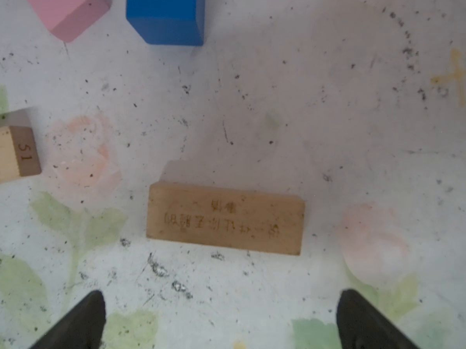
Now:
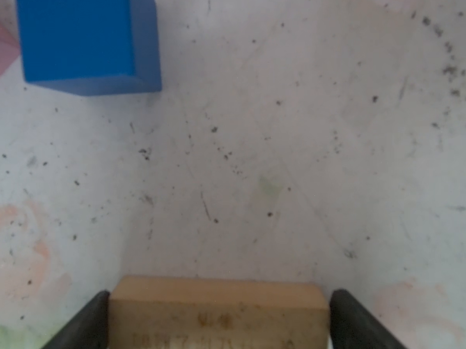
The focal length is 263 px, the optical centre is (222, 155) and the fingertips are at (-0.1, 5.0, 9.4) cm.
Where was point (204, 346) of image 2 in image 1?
[214, 225]
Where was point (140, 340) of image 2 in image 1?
[169, 218]
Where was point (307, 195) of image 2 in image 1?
[299, 131]
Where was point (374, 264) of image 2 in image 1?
[345, 188]
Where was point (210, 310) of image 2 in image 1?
[220, 198]
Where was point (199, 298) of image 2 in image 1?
[213, 191]
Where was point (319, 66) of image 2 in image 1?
[314, 39]
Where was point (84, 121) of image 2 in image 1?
[145, 62]
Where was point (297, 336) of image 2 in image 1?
[281, 221]
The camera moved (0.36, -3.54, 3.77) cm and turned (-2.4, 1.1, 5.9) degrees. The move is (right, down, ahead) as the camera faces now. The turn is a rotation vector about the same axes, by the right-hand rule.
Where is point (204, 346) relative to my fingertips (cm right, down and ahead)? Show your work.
Same point in image 1: (214, 225)
Lens distortion: small
Without the rotation = (214, 225) rotated by (2.4, -1.1, -5.9) degrees = (216, 214)
Disparity in y = 214 − 346 = -132 px
Pixels from centre = 214 − 155 = 59 px
Depth = (focal length × move down − pixels from centre × move ahead) / disparity = (263 × (-3.54) − 59 × 3.77) / (-132) = (-931.02 − 222.43) / (-132) = -1153.45 / (-132) = 8.7 cm
Right of the camera ≈ -0.6 cm
Down from the camera ≈ 5.9 cm
From the fingertips = (right, down, depth) − fingertips = (-0.6, 5.9, 8.7) − (-0.1, 5.0, 9.4) = (-0.5, 0.9, -0.7) cm
Between the fingers? yes
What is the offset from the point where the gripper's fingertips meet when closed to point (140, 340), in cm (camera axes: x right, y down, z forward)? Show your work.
Same point in image 1: (169, 218)
Lens distortion: small
Without the rotation = (169, 218) rotated by (2.4, -1.1, -5.9) degrees = (170, 212)
Disparity in y = 212 − 340 = -128 px
Pixels from centre = 212 − 155 = 57 px
Depth = (focal length × move down − pixels from centre × move ahead) / disparity = (263 × (-3.54) − 57 × 3.77) / (-128) = (-931.02 − 214.89) / (-128) = -1145.91 / (-128) = 9.0 cm
Right of the camera ≈ -2.8 cm
Down from the camera ≈ 5.9 cm
From the fingertips = (right, down, depth) − fingertips = (-2.8, 5.9, 9.0) − (-0.1, 5.0, 9.4) = (-2.7, 0.9, -0.4) cm
Between the fingers? maybe
